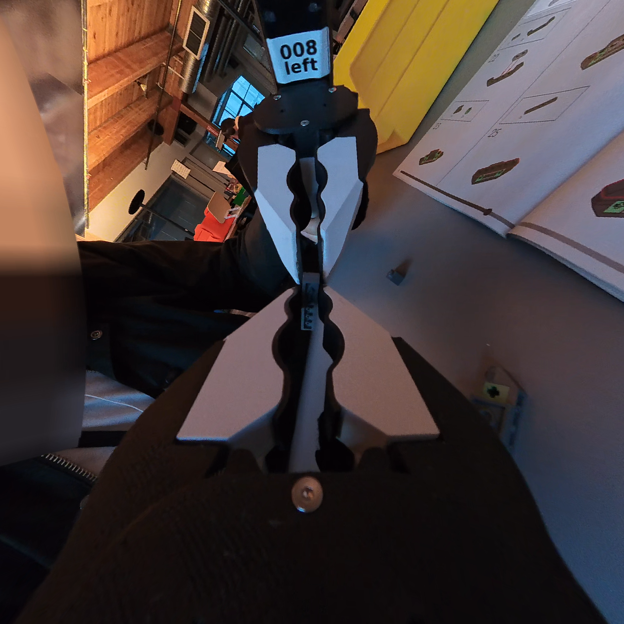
Operator: What's the range from the camera to the surface at x=532, y=362 (cm)?
Robot: 11.5
Operator: Estimate how far the surface at x=532, y=362 lies from the surface at x=528, y=259 in the physical scene. Report lengths in cm.
Robot: 5.6
Operator: Estimate the camera's range to the surface at x=528, y=259. Report lengths in cm.
Robot: 13.6
